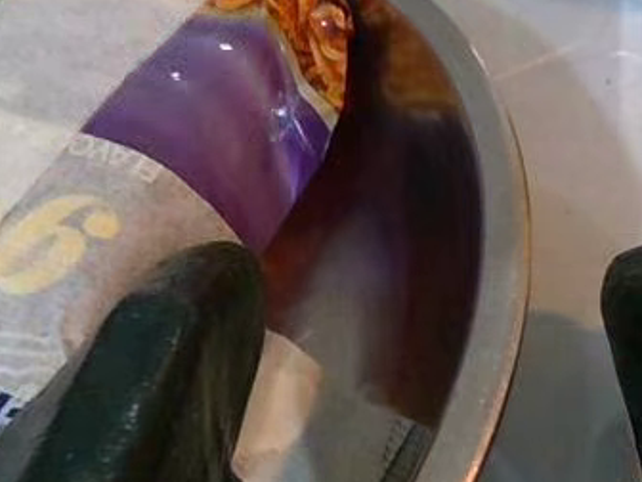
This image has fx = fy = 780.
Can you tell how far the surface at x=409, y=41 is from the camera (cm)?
roughly 12.5 centimeters
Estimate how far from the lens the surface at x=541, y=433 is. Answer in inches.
roughly 3.9 inches
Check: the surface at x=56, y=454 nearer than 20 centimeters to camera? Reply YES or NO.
YES
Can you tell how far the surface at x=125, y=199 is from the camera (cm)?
roughly 10.7 centimeters
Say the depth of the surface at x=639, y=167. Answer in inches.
roughly 5.2 inches
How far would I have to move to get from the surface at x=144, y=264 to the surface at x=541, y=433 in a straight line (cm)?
roughly 5.7 centimeters
